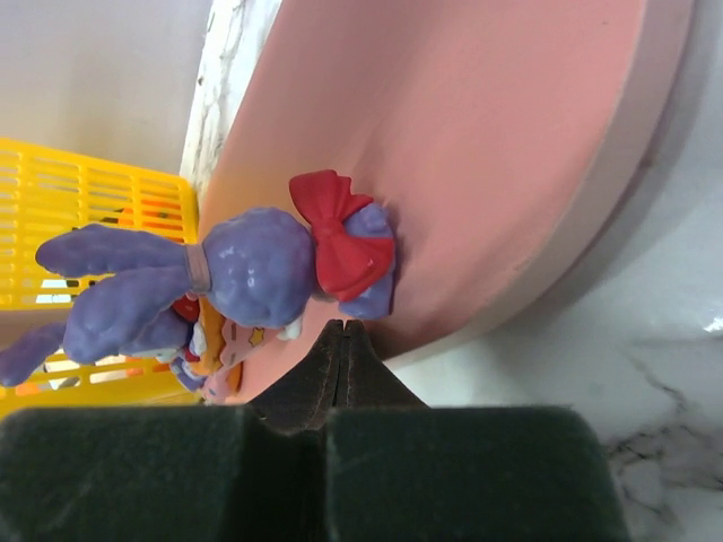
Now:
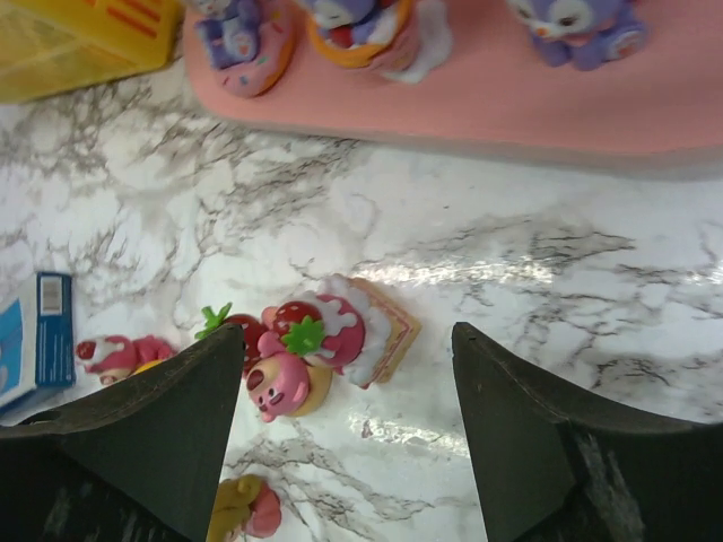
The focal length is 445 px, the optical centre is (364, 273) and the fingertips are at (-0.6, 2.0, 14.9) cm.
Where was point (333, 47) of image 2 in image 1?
[196, 364]
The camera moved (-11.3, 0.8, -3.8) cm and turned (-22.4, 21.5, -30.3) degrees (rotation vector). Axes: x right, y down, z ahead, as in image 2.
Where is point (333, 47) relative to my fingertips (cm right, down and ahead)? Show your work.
Same point in image 1: (196, 364)
Lens distortion: small
With the camera's turn undone = (196, 364) rotated by (22.4, -21.5, 30.3) degrees = (-27, 10)
Disparity in x = -27 - 333 = -360 px
Pixels from centre = -27 - 364 = -391 px
Depth = (focal length · move right - pixels from centre · move ahead) / disparity = (445 · (-11.3) - (-391) · (-3.8)) / (-360) = (-5028.5 - 1485.8) / (-360) = -6514.3 / (-360) = 18.1 cm
Right of the camera = (x - centre x) · depth / focal length = (333 - 364) · 18.1 / 445 = -1.3 cm
Down from the camera = (y - centre y) · depth / focal length = (47 - 273) · 18.1 / 445 = -9.2 cm
From the fingertips = (right, down, depth) - fingertips = (-1.3, -9.2, 18.1) - (-0.6, 2.0, 14.9) = (-0.7, -11.2, 3.2) cm
Would closing now pinch that exact spot? no
